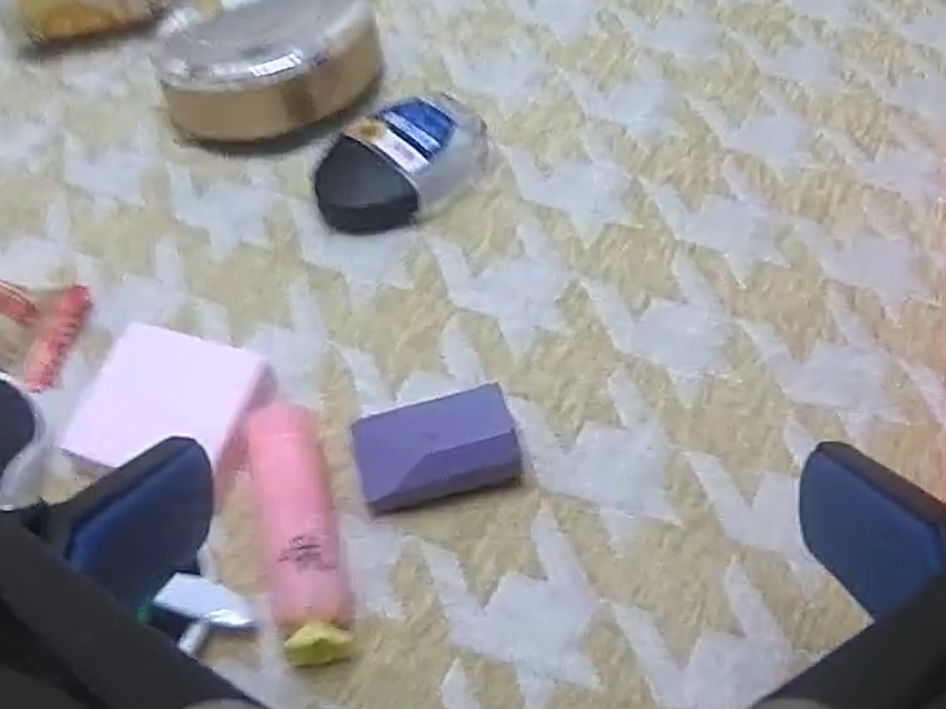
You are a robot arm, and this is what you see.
1. Can u tell how long the purple toy near x=412, y=453 is
A: 7.1 inches
B: 1.5 inches
C: 3.2 inches
D: 0.7 inches
B
2. Give me the depth of the purple toy near x=412, y=453.
A: 8.2 inches
B: 4.0 inches
A
3. Does the purple toy near x=412, y=453 have a width larger than 2 inches?
A: No
B: Yes
A
